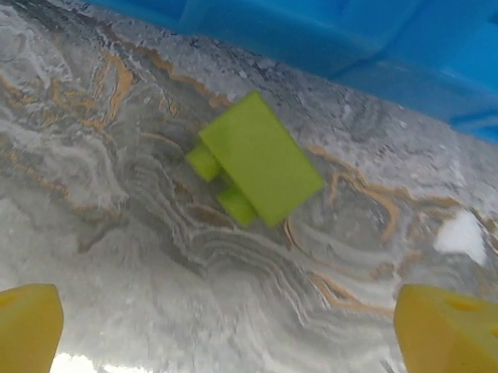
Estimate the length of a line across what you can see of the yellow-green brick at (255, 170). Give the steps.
Actual size ~ 3.1 cm
Endpoints: (216, 119), (289, 213)
Apparent size = sqrt((289 - 216)**2 + (213 - 119)**2) = 119 px
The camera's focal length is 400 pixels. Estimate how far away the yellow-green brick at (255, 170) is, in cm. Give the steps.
Depth = focal length * actual size / apparent size = 400 * 3.1 / 119 = 10.4 cm
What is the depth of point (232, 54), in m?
0.133
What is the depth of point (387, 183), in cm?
14.1
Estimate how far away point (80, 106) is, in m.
0.126
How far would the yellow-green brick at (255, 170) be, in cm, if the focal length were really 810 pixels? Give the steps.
Depth = focal length * actual size / apparent size = 810 * 3.1 / 119 = 21.1 cm
